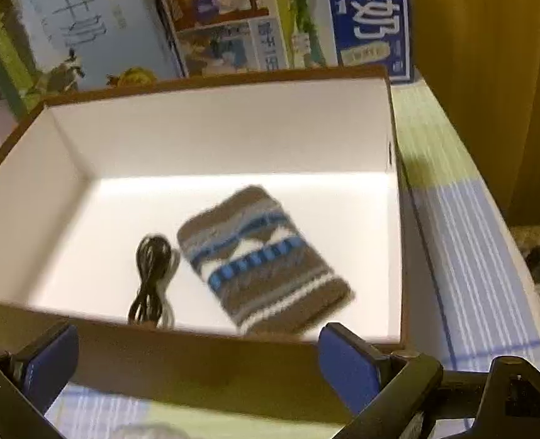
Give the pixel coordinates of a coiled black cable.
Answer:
(151, 279)

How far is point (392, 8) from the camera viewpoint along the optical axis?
47.6 cm

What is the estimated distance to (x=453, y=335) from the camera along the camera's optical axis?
320 mm

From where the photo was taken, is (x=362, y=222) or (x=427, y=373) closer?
(x=427, y=373)

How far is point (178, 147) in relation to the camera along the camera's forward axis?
0.450m

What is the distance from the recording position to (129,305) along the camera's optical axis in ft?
1.239

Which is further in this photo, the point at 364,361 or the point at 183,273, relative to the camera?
the point at 183,273

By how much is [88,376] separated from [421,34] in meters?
0.592

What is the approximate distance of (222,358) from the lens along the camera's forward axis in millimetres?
232

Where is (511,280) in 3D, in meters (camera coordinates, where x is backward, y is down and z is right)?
(-0.341, 0.048, 0.196)

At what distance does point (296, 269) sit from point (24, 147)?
28.0 cm

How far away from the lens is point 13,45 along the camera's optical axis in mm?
435

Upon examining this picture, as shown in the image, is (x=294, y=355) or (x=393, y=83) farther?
(x=393, y=83)

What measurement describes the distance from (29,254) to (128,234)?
0.101 m

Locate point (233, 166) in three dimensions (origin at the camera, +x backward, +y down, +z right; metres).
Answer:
(-0.460, -0.052, -0.036)

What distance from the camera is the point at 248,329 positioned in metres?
0.328

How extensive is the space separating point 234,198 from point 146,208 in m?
0.103

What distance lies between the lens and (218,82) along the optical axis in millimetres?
391
